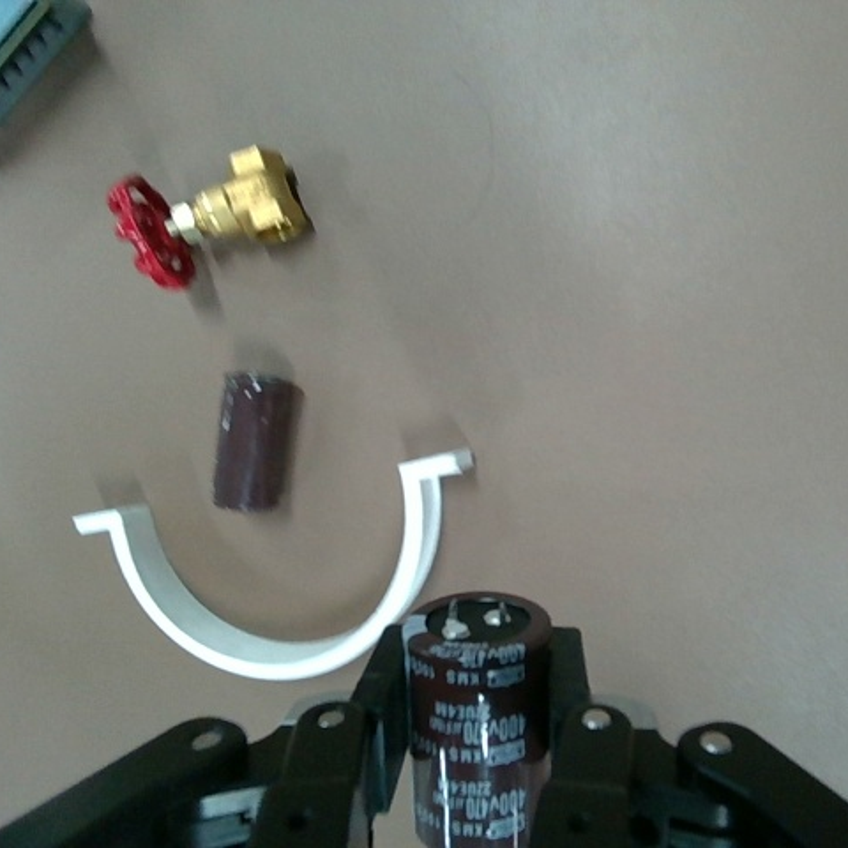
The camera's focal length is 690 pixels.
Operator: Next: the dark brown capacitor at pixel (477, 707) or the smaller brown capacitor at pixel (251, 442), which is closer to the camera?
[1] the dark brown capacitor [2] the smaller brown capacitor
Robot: [1] the dark brown capacitor
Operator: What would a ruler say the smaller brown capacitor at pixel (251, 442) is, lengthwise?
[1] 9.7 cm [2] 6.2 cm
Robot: [2] 6.2 cm
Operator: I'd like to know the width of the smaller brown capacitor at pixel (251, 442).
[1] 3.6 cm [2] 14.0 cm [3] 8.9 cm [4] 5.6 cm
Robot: [1] 3.6 cm
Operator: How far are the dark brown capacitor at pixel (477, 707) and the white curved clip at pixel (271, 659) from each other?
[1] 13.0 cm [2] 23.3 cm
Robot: [2] 23.3 cm
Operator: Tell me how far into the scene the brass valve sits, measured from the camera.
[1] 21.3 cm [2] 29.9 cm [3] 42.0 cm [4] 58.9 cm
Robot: [2] 29.9 cm
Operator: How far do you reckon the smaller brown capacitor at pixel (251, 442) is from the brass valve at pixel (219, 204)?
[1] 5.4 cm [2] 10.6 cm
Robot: [2] 10.6 cm
